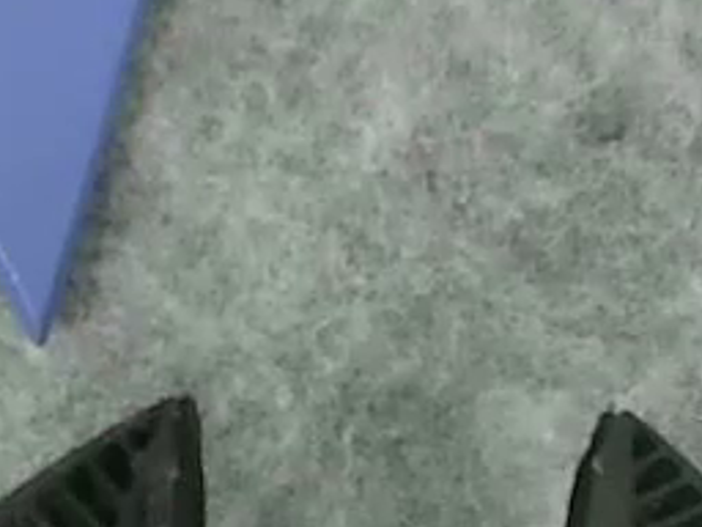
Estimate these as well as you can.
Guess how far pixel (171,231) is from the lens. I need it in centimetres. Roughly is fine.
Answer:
13
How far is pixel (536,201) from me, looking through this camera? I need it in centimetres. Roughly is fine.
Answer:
14
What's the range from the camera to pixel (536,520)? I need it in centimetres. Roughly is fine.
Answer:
14
